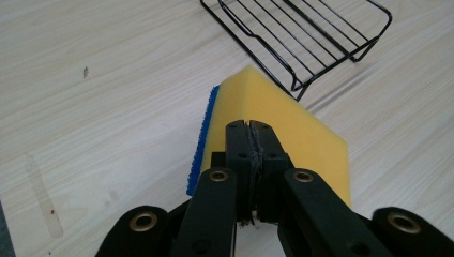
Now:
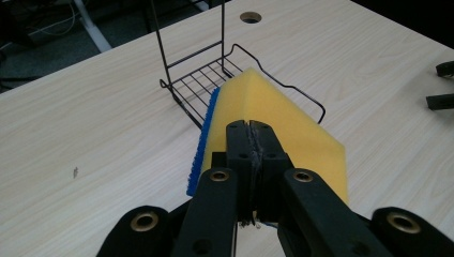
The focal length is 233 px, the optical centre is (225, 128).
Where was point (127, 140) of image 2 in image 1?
[147, 43]
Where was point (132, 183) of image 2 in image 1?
[152, 88]
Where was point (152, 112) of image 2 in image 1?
[175, 16]
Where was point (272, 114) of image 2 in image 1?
moved
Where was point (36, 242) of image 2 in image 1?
[45, 138]
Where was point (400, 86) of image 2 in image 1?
out of view
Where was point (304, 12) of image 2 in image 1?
out of view
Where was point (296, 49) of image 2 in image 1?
out of view
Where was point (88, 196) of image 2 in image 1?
[102, 97]
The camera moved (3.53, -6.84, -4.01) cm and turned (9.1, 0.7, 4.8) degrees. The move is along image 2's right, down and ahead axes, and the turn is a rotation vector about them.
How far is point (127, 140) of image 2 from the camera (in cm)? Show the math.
Same point in image 1: (147, 43)
Lens distortion: small
Without the rotation = (147, 43) rotated by (-9.1, -0.7, -4.8) degrees = (142, 89)
Shift in y = 89 - 140 = -51 px
Pixels from centre = 89 - 128 = -39 px
Depth = (focal length · move down - pixels from centre · move ahead) / shift = (233 · (-6.84) - (-39) · (-4.01)) / (-51) = (-1593.72 - 156.39) / (-51) = -1750.11 / (-51) = 34.3 cm
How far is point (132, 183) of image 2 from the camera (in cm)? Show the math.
Same point in image 1: (152, 88)
Lens distortion: small
Without the rotation = (152, 88) rotated by (-9.1, -0.7, -4.8) degrees = (148, 132)
Shift in y = 132 - 183 = -51 px
Pixels from centre = 132 - 128 = 4 px
Depth = (focal length · move down - pixels from centre · move ahead) / shift = (233 · (-6.84) - 4 · (-4.01)) / (-51) = (-1593.72 - (-16.04)) / (-51) = -1577.68 / (-51) = 30.9 cm
